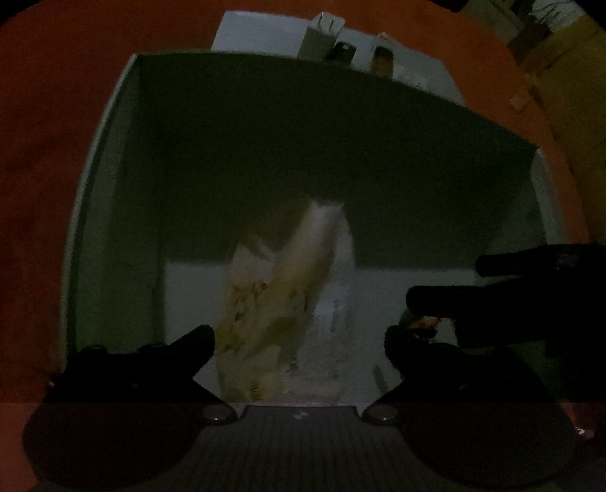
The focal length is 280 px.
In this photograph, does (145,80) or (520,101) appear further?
(520,101)

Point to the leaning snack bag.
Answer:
(288,299)

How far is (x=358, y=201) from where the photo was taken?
287 mm

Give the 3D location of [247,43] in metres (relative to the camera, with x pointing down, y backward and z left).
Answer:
(-0.297, -0.290, 0.073)

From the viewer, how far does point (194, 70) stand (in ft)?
0.52

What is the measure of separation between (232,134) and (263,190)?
0.06m

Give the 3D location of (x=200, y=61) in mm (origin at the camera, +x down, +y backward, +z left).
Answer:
(-143, -152, 71)

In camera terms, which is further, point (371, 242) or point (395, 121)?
point (371, 242)

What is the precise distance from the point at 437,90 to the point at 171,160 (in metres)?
0.40

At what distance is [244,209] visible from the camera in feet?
0.84

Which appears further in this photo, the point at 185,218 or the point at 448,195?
the point at 448,195

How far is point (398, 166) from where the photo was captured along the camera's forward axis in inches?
11.33

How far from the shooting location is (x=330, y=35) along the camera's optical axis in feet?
0.71

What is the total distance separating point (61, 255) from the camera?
0.20 m

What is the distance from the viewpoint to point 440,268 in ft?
0.97

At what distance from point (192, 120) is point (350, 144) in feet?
0.49

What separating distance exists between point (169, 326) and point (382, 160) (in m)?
0.26

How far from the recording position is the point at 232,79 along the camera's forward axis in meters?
0.17
